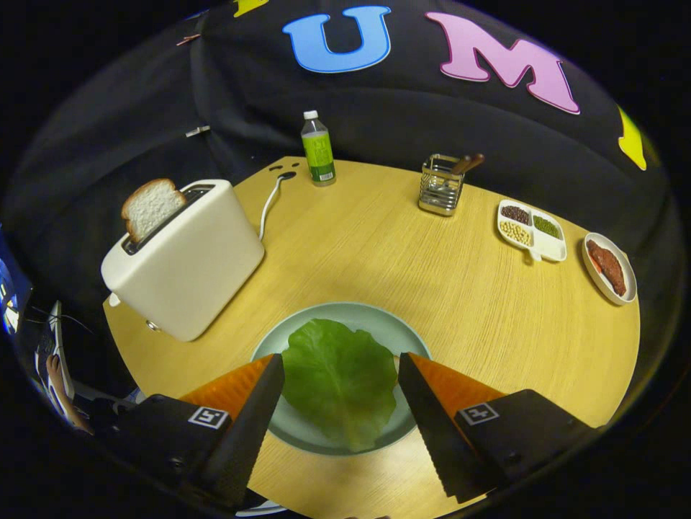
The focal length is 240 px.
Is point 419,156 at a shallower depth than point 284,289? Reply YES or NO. NO
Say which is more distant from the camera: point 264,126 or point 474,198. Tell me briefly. Point 264,126 is further away.
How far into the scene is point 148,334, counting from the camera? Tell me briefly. I'd estimate 0.295 m.
